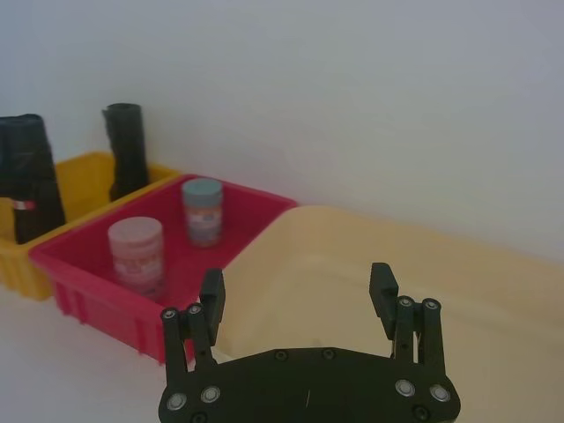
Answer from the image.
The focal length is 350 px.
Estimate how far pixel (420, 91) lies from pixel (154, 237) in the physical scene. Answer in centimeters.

Approximately 30.3 centimeters.

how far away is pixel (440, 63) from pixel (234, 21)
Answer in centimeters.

Around 23.5 centimeters, point to point.

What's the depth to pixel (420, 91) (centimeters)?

It's roughly 35.2 centimeters from the lens.

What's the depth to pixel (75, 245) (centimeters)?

The depth is 35.0 centimeters.

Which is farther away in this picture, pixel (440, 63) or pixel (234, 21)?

Farther: pixel (234, 21)

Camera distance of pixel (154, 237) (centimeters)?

About 33.1 centimeters.

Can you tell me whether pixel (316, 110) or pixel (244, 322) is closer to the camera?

Closer: pixel (244, 322)

